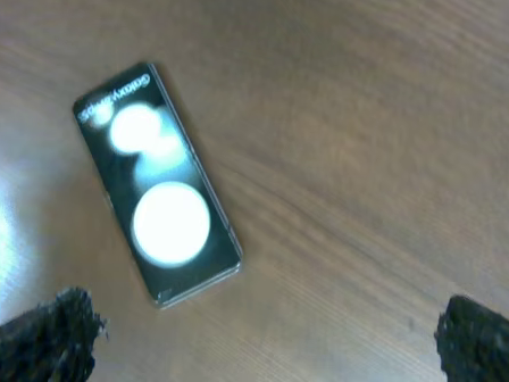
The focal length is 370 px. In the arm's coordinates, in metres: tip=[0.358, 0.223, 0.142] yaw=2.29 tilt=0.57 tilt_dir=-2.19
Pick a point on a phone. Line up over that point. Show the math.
Phone: pixel (184, 245)
Going straight down, the gripper lands at: (304, 257)
Offset right in the picture ≈ -0.083 m
Offset up in the picture ≈ 0.007 m
Picture right, in the arm's axes = (cos(yaw), sin(yaw)) = (cos(2.29), sin(2.29)) = (-0.659, 0.752)
Picture up, in the arm's axes = (-sin(yaw), cos(yaw)) = (-0.752, -0.659)
Move = offset right * picture right + offset up * picture up = -0.083 * (-0.659, 0.752) + 0.007 * (-0.752, -0.659) = (0.049, -0.067) m
New position = tip + move = (0.358, 0.223) + (0.049, -0.067) = (0.407, 0.156) m
Distance to move = sqrt(0.049^2 + (-0.067)^2) = 0.083 m
Lined up to begin with (within 0.02 m)? 0.083 >= 0.02, so no
